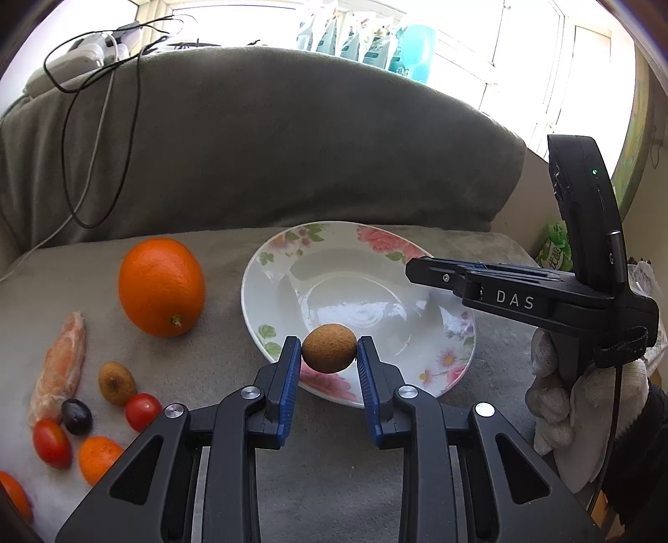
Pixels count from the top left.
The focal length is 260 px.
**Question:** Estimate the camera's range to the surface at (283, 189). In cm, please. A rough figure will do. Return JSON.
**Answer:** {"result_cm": 27}

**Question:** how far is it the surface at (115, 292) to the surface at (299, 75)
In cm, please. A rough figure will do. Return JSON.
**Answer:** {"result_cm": 26}

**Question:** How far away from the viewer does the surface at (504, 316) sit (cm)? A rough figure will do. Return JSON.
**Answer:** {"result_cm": 10}

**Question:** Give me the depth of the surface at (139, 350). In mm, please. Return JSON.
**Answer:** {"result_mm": 139}

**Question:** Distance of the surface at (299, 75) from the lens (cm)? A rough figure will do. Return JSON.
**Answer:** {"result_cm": 19}

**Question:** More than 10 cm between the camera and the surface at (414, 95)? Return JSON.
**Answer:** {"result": true}

